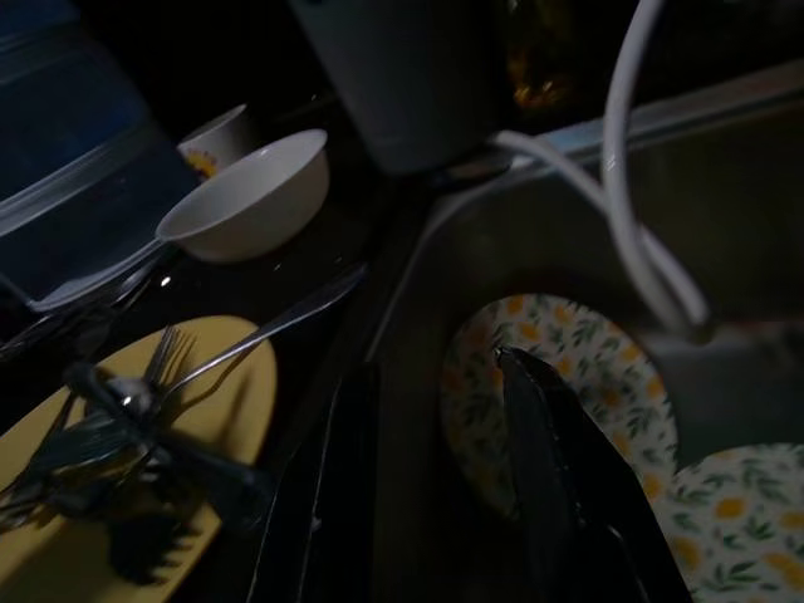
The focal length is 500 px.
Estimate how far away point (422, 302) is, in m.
0.345
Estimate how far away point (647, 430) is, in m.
0.362
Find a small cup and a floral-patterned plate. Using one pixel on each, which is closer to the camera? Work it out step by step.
Small cup: at (224, 138), depth ≈ 49.6 cm
Floral-patterned plate: at (618, 386), depth ≈ 38.3 cm
Compare the depths: 38.3 < 49.6
Closer to the camera: floral-patterned plate
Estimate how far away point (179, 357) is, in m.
0.283
